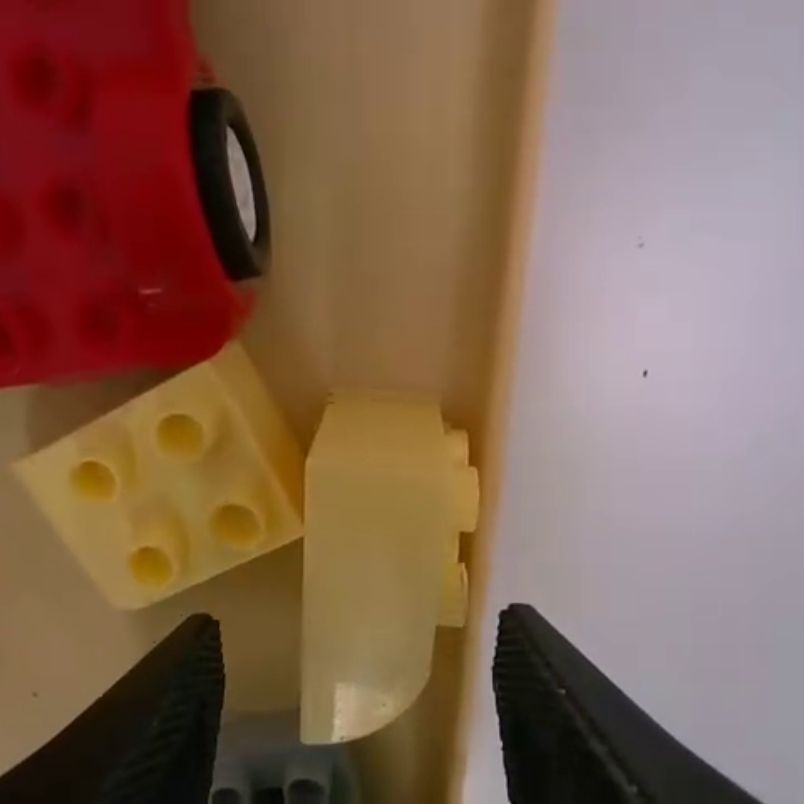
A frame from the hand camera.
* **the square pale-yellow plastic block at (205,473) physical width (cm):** 4.2
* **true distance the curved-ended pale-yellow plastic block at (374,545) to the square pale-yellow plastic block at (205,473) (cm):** 3.0
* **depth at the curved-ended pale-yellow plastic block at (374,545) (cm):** 9.2
